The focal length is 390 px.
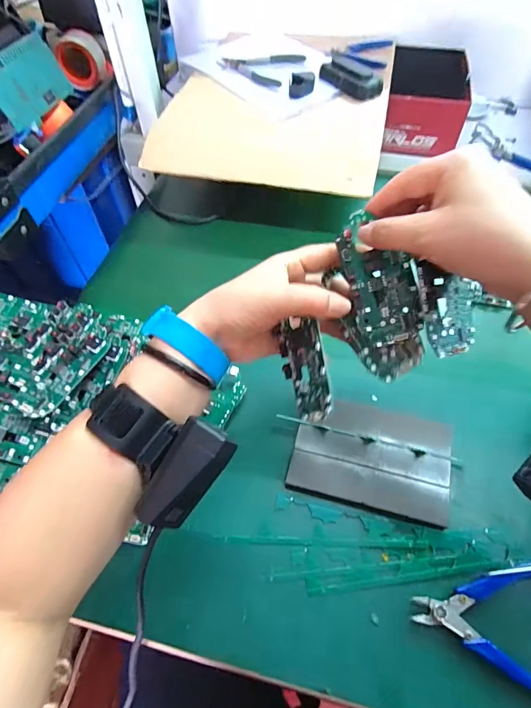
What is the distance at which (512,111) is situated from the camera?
0.754 meters

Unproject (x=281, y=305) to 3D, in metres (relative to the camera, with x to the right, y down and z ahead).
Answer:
(0.011, -0.033, 0.266)

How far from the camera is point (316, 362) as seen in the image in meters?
0.279

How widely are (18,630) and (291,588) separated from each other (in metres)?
0.205

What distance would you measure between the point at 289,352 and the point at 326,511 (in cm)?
16.3

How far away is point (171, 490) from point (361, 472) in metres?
0.206

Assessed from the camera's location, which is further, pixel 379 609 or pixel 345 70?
pixel 345 70

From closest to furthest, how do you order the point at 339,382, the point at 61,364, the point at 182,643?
the point at 182,643
the point at 61,364
the point at 339,382

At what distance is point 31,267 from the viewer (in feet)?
3.372

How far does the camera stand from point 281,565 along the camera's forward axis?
13.50 inches

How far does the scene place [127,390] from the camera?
255 millimetres

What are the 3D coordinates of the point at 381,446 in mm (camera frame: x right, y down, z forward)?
(114, 92, 390)

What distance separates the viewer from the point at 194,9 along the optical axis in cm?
77.7

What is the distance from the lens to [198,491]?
0.249 metres

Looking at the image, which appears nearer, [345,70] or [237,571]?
[237,571]

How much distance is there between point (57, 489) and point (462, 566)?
1.078 feet

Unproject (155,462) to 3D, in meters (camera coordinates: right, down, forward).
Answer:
(-0.069, 0.068, 0.249)

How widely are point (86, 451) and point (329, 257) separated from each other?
0.216m

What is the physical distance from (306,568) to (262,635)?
2.40 inches

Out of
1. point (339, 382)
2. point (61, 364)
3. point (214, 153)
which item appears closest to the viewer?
point (61, 364)

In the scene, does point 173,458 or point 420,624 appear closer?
point 173,458

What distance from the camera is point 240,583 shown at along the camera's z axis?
0.337 meters

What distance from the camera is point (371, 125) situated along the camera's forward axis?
0.609 m
